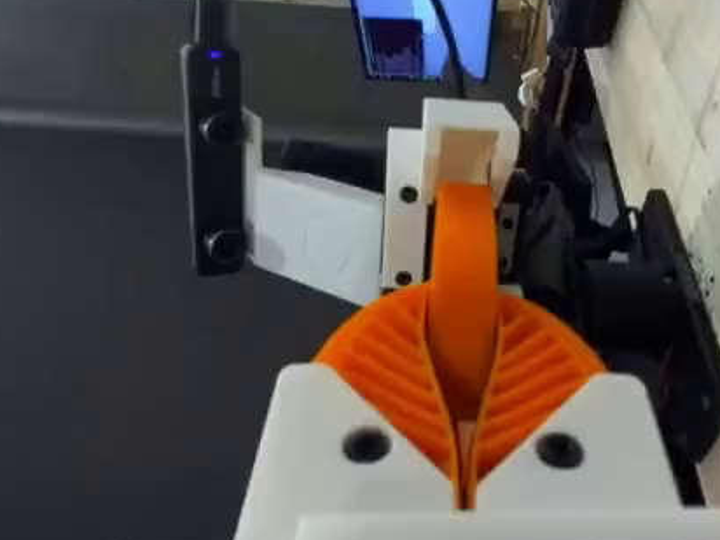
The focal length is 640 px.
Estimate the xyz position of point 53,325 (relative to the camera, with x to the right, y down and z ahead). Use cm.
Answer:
(-118.5, 21.9, 267.1)

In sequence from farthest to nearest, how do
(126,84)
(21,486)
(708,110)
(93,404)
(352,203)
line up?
(126,84), (93,404), (21,486), (708,110), (352,203)

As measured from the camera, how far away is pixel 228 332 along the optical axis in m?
2.604

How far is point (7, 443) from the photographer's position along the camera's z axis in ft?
7.499

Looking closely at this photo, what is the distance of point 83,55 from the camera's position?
347.7 cm

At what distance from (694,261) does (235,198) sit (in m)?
0.293

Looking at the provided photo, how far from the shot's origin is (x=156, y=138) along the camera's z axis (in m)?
3.717

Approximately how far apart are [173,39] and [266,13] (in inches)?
20.04

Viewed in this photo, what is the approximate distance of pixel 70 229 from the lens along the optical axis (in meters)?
3.121

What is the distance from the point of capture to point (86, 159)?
3542mm

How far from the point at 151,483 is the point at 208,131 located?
201.1 centimetres

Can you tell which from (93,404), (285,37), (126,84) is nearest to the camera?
(93,404)

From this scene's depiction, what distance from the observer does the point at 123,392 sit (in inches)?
94.68

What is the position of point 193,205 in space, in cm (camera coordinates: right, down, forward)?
(-8.9, -3.5, 36.0)

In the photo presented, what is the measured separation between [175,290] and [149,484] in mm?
907

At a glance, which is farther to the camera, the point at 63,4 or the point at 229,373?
the point at 63,4

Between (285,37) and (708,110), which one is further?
(285,37)

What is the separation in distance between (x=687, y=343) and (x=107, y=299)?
2.686 metres

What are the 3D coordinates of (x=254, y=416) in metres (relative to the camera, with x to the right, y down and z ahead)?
(-0.362, 0.513, 2.294)

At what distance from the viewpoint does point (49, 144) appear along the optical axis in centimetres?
364.8

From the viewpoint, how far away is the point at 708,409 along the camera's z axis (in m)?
0.346

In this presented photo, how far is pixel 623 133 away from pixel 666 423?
0.295m
